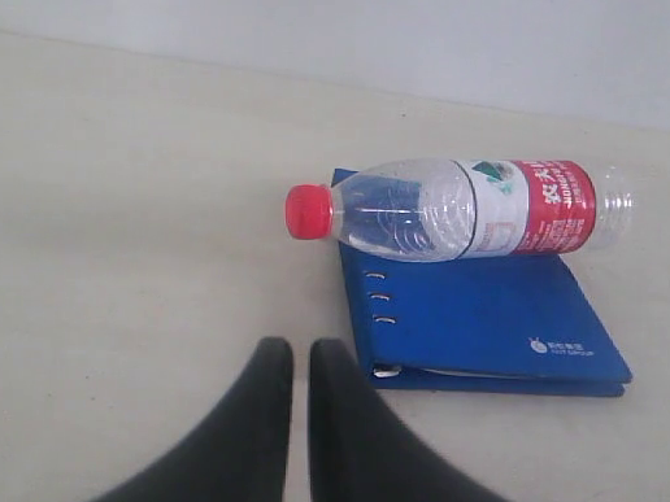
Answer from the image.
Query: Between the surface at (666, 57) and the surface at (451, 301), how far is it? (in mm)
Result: about 420 millimeters
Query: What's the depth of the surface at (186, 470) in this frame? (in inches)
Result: about 3.0 inches
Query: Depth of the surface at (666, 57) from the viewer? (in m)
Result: about 0.638 meters
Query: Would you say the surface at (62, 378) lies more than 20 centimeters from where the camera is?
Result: yes
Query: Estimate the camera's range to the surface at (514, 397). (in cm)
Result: about 35.3 centimeters
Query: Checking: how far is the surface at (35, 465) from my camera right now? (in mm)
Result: about 283 millimeters
